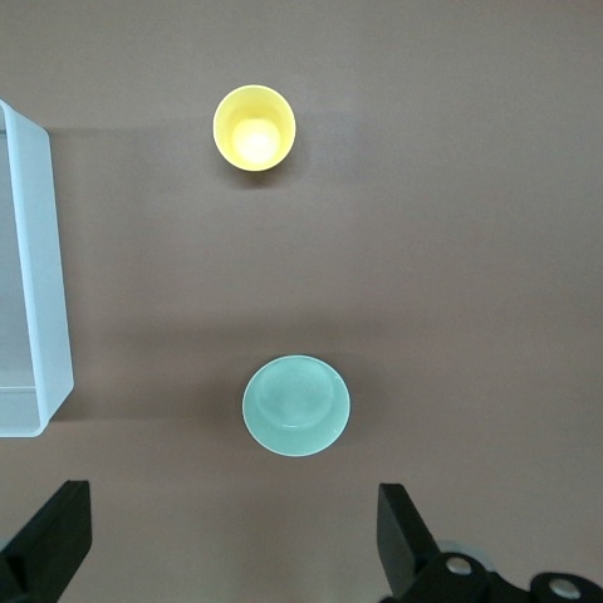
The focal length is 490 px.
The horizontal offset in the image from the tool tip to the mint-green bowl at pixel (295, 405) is 44 mm to the right.
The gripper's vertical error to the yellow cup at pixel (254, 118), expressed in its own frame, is 232 mm up.
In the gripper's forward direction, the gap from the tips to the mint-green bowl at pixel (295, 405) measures 422 mm.
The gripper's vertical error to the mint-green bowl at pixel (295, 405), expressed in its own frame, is 95 mm down.
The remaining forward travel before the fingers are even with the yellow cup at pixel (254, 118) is 379 mm.
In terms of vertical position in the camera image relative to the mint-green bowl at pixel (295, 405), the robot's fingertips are further down.
